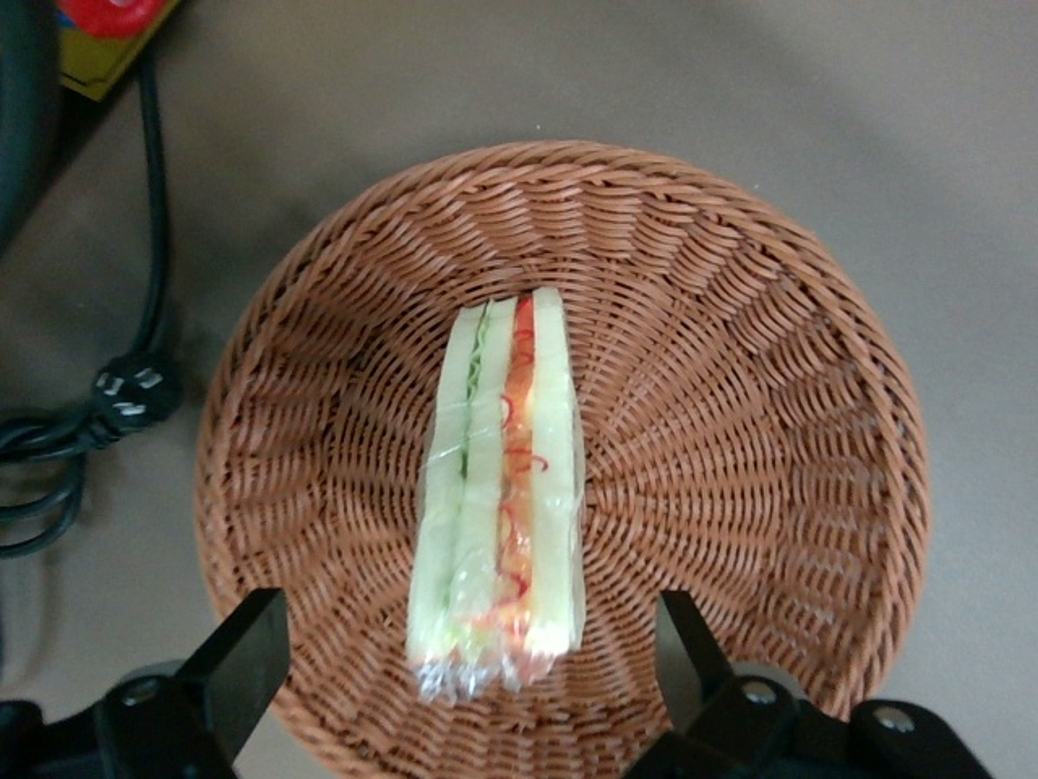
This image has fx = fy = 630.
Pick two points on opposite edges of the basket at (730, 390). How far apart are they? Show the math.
Real span ≈ 28.6 cm
Edges: (198, 460), (926, 460)
Span in the image = 926 - 198 = 728 px
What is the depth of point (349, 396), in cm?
29.2
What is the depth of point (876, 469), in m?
0.243
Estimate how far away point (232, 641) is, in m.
0.122
